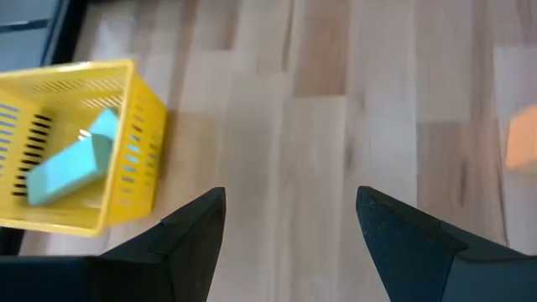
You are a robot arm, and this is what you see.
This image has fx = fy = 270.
Projected onto the approach axis, the distance from the fingertips to the orange block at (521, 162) comes to 34 mm.
Lining my fingers up with the orange block takes a sideways move of 121 mm right.
Along the gripper's pointing direction, the yellow bin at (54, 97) lies ahead of the fingertips by 141 mm.
